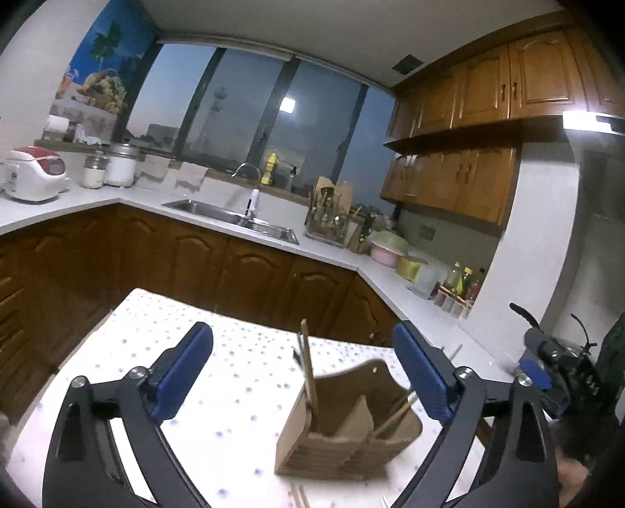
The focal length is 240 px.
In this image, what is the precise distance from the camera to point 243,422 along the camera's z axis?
0.290 metres

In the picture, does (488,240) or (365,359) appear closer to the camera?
(365,359)

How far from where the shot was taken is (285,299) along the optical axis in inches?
52.65

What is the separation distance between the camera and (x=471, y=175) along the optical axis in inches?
36.07

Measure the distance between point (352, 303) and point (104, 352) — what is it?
117.2 centimetres

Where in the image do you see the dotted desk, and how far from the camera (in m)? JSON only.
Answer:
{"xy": [219, 375], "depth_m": 0.367}

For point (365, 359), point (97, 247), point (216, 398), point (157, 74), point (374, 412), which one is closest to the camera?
point (374, 412)

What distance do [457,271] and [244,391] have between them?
48.48 inches

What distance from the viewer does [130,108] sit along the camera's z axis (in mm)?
1429

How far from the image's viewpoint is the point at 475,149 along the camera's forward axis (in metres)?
0.892

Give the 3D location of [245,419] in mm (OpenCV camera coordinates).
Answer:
(-83, 246, 298)

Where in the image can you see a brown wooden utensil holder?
(347, 434)

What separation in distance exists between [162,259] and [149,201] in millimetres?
355

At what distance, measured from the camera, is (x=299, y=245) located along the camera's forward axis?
1332mm

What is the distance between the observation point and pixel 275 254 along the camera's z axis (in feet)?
4.123

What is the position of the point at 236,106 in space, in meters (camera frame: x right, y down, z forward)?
(-0.523, -1.219, 1.641)

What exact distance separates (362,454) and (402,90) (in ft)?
7.385

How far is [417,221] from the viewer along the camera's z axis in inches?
68.34

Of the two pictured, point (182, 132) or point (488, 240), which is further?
point (182, 132)
